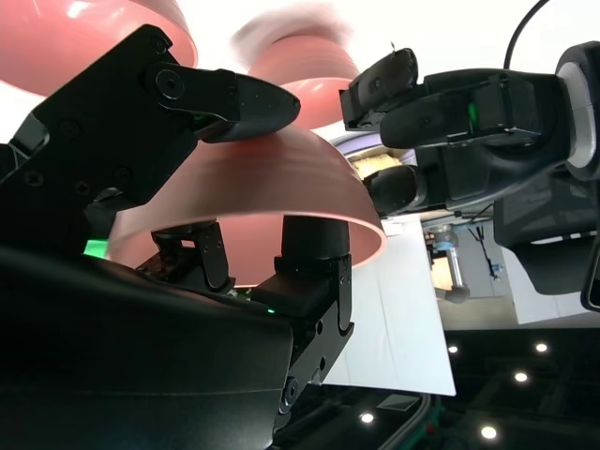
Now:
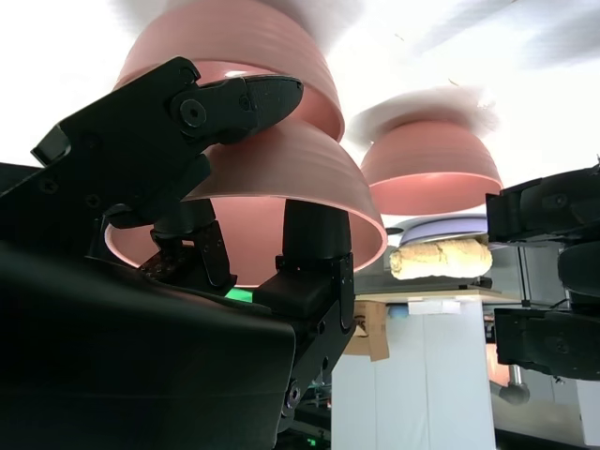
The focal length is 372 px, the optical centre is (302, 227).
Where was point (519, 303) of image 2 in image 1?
[452, 214]
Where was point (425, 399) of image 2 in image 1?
[381, 315]
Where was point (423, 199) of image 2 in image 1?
[314, 114]
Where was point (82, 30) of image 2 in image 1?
out of view
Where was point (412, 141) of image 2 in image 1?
[284, 56]
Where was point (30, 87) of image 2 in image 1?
out of view
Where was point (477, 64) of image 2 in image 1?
out of view
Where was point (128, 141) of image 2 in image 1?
on the gripper
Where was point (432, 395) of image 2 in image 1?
[387, 310]
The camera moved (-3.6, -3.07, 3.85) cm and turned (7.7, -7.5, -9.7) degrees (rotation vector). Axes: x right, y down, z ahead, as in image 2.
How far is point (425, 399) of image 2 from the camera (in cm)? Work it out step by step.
Match in image 1: (381, 315)
Lens distortion: small
Corrected for the turn = (381, 315) rotated by (-7.7, 7.5, 9.7) degrees = (416, 392)
Disparity in x = 416 - 425 = -9 px, too small to triangulate
Depth by eye ~ 198.7 cm
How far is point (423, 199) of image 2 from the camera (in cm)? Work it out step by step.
Match in image 1: (314, 114)
Lens distortion: small
Corrected for the turn = (314, 114) rotated by (-7.7, 7.5, 9.7) degrees = (376, 173)
Disparity in x = 376 - 423 = -47 px
Pixels from centre = 376 - 302 = 74 px
Depth = (focal length * move right - pixels from centre * move ahead) / disparity = (372 * (-3.6) - 74 * 3.85) / (-47) = (-1339.2 - 284.9) / (-47) = -1624.1 / (-47) = 34.6 cm
